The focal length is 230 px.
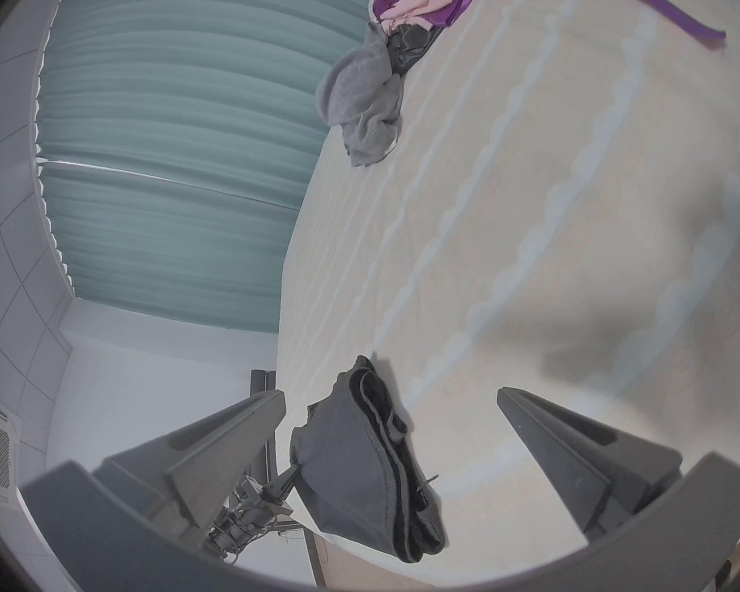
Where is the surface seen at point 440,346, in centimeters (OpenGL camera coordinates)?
(5.3, -3.9, -17.0)

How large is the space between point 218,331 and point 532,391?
290.6cm

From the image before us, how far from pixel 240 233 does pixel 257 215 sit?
0.23 meters

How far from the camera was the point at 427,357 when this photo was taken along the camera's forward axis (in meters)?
0.18

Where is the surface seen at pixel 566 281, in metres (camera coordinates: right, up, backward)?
(0.098, 0.006, -0.093)

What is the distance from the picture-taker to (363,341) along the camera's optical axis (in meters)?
0.28

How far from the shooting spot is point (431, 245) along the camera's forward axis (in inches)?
7.58

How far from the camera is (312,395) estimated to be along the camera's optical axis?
18.08 inches

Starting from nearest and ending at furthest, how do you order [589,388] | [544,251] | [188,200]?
[589,388] < [544,251] < [188,200]

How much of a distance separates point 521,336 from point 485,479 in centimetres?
9.3

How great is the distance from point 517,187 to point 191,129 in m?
1.79

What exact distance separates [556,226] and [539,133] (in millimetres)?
67

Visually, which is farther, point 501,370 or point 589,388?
point 501,370

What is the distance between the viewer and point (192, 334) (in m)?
2.18

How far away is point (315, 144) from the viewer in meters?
1.32

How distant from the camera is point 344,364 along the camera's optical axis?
13.02 inches

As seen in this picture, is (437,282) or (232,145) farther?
(232,145)

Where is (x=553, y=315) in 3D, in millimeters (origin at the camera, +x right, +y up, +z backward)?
(93, -11, -98)

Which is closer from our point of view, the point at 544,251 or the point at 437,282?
the point at 544,251

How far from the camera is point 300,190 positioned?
1539 mm

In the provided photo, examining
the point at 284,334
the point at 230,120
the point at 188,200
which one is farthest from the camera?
the point at 188,200

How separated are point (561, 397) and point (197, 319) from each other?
9.796ft

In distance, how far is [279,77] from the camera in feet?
3.14
